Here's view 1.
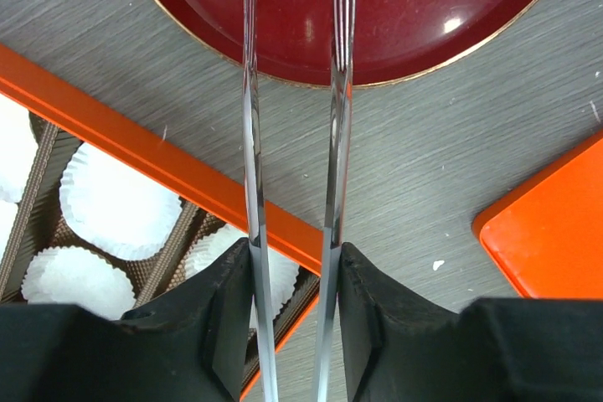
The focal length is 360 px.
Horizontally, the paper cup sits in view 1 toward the left.
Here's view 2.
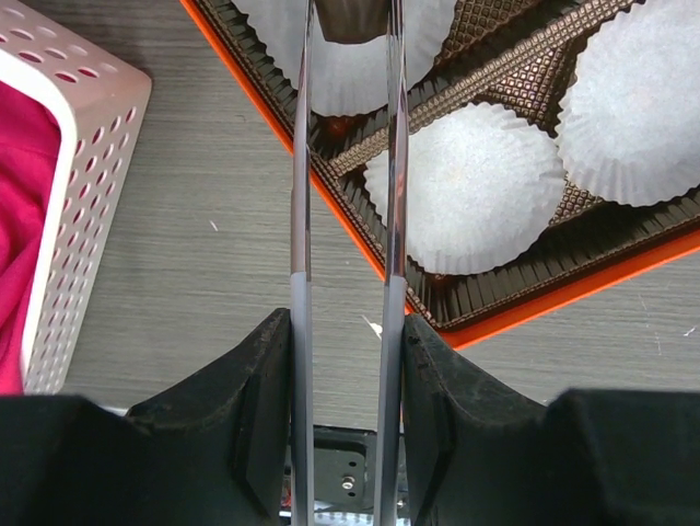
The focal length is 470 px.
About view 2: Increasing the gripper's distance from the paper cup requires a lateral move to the left.
